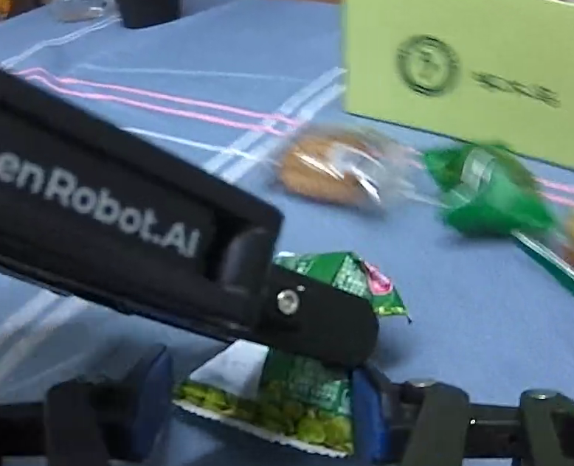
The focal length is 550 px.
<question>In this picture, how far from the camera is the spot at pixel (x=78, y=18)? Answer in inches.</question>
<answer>22.0</answer>
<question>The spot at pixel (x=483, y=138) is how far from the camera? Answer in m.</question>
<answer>0.297</answer>
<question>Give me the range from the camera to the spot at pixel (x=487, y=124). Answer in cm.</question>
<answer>29.2</answer>
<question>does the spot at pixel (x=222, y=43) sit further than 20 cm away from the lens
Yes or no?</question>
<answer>Yes</answer>
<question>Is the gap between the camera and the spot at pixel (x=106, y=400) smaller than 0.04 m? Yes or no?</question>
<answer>No</answer>
